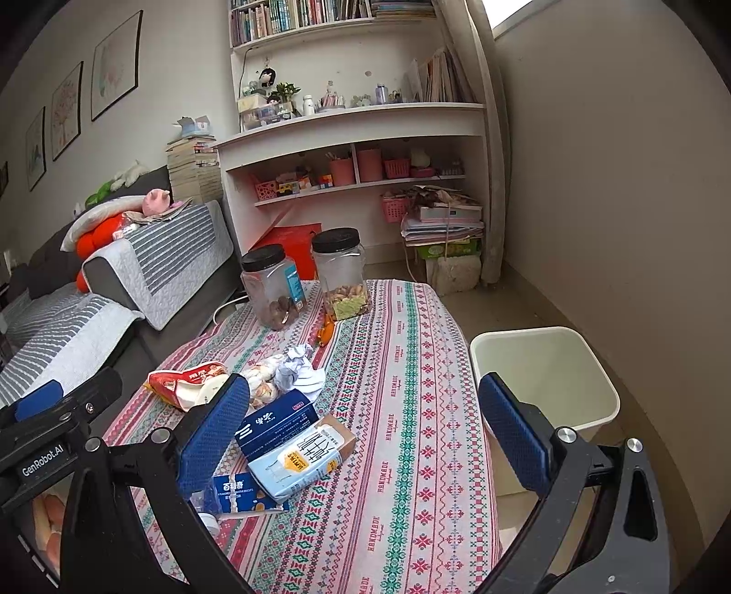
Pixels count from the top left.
Of the two, the white bin at <544, 379> and the point at <333, 193>, which is closest to the camera? The white bin at <544, 379>.
Of the two, the milk carton at <299, 459> and the point at <185, 373>, which is closest to the camera? The milk carton at <299, 459>.
Of the two, the point at <572, 430> and the point at <498, 270>, which is closest to the camera? The point at <572, 430>.
what's the real distance the point at <458, 285> to the milk carton at <299, 459> Around 38.4 inches.
If you measured straight from the point at <458, 249> to the white bin at <544, 379> with a ruler, what would you get? Around 26.6 inches.
Depth of the point at <203, 245> from the viewer? Around 41.6 inches.
